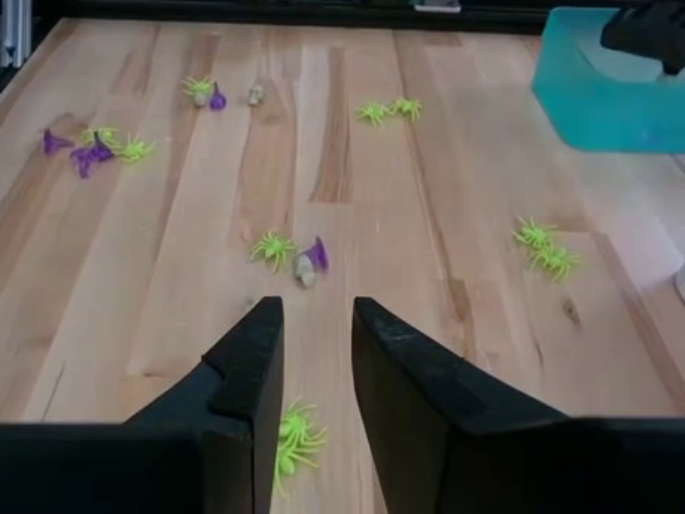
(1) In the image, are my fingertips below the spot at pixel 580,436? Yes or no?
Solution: No.
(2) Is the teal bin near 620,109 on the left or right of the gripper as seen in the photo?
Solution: Right.
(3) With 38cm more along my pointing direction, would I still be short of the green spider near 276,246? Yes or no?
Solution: No.
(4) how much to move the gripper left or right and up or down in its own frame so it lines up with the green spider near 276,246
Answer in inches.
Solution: Left 0.6in and down 2.3in.
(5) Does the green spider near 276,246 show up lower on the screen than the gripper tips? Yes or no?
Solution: No.
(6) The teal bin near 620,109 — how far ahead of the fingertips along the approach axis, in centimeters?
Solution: About 28.0cm.
